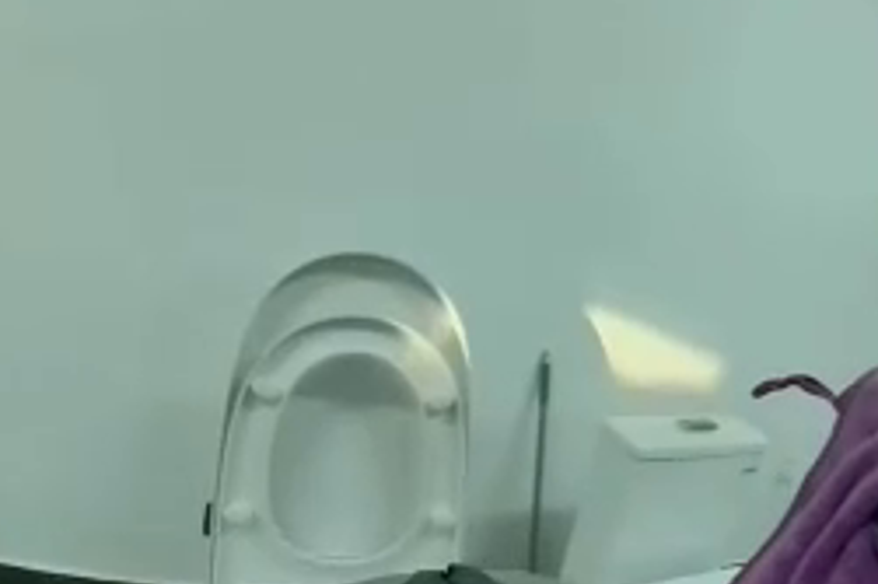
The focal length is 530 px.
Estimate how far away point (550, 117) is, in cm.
110.7
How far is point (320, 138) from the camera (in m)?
1.023
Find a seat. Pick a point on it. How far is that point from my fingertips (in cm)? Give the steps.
Where the fingertips would meet: at (470, 549), depth ≈ 11.0 cm
Seat: at (348, 354), depth ≈ 75.3 cm
Ahead = object depth − fingertip depth = 75.3 − 11.0 = 64.3 cm
Right of the fingertips ≈ -13.1 cm
Down from the fingertips ≈ 1.7 cm
Total distance = √(ahead² + right² + down²) = √(64.3² + (-13.1)² + 1.7²) = 65.6 cm
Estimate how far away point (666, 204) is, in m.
1.202
